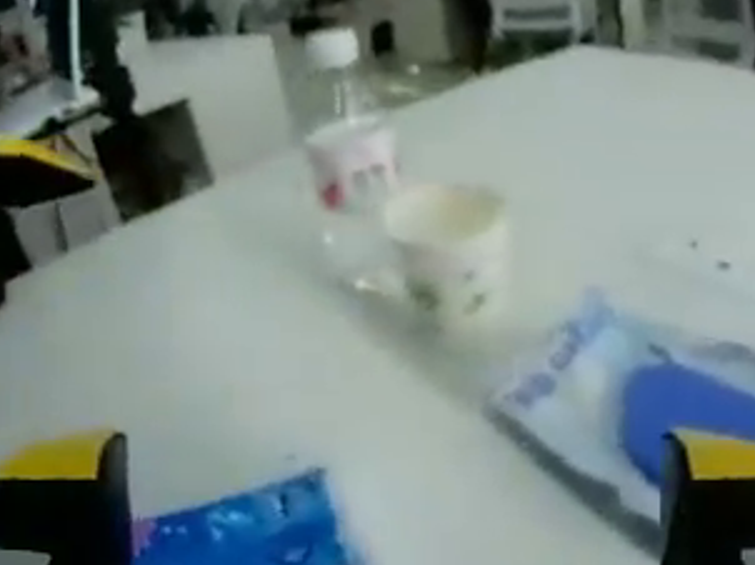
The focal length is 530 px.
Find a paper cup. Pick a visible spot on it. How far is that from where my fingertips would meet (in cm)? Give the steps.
Where the fingertips would meet: pixel (435, 427), depth: about 12.8 cm
Paper cup: pixel (448, 231), depth: about 29.6 cm
Ahead = object depth - fingertip depth = 29.6 - 12.8 = 16.8 cm
Right of the fingertips: about 2.1 cm
Down from the fingertips: about -4.4 cm
Total distance = sqrt(ahead^2 + right^2 + down^2) = sqrt(16.8^2 + 2.1^2 + (-4.4)^2) = 17.5 cm
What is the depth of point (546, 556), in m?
0.178
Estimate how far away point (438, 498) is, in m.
0.215
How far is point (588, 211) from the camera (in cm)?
41.9
